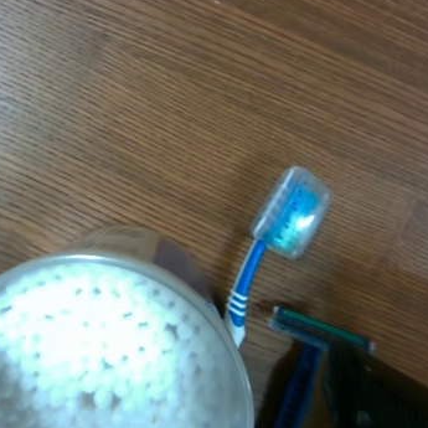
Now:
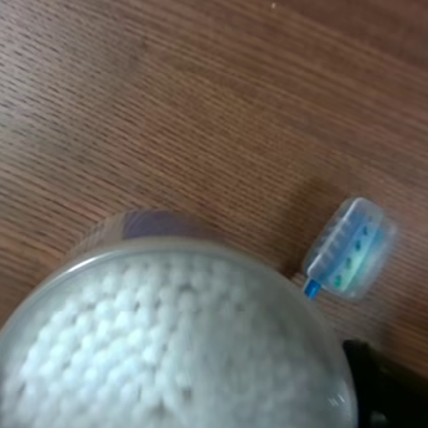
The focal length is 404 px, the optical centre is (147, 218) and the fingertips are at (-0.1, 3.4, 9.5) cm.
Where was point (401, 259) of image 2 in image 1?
[336, 223]
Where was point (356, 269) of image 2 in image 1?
[296, 231]
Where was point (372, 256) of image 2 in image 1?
[310, 219]
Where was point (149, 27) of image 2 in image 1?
[109, 20]
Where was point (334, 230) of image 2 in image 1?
[275, 195]
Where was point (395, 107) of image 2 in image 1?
[324, 89]
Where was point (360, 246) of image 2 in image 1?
[297, 208]
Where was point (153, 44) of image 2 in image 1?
[112, 34]
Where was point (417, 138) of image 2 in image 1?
[344, 115]
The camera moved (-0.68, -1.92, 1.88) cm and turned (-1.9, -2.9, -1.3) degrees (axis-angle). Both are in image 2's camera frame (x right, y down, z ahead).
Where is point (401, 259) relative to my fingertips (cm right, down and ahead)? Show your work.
In image 1: (336, 223)
Lens distortion: small
Without the rotation = (336, 223) rotated by (1.9, 2.9, 1.3) degrees = (362, 214)
Shift in y = 214 - 259 = -45 px
Pixels from centre = 214 - 218 = -4 px
Depth = (focal length * move down - pixels from centre * move ahead) / shift = (404 * (-1.92) - (-4) * 1.88) / (-45) = (-775.68 - (-7.52)) / (-45) = -768.16 / (-45) = 17.1 cm
Right of the camera ~ 10.9 cm
Down from the camera ~ 1.8 cm
Offset = (right, down, depth) - fingertips = (10.9, 1.8, 17.1) - (-0.1, 3.4, 9.5) = (11.0, -1.6, 7.6) cm
Between the fingers? no
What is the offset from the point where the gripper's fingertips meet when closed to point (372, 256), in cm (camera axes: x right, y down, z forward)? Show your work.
In image 1: (310, 219)
Lens distortion: small
Without the rotation = (310, 219) rotated by (1.9, 2.9, 1.3) degrees = (334, 209)
Shift in y = 209 - 256 = -47 px
Pixels from centre = 209 - 218 = -9 px
Depth = (focal length * move down - pixels from centre * move ahead) / shift = (404 * (-1.92) - (-9) * 1.88) / (-47) = (-775.68 - (-16.92)) / (-47) = -758.76 / (-47) = 16.1 cm
Right of the camera = (x - centre x) * depth / focal length = (372 - 147) * 16.1 / 404 = 9.0 cm
Down from the camera = (y - centre y) * depth / focal length = (256 - 218) * 16.1 / 404 = 1.5 cm
Offset = (right, down, depth) - fingertips = (9.0, 1.5, 16.1) - (-0.1, 3.4, 9.5) = (9.1, -1.9, 6.6) cm
Between the fingers? no
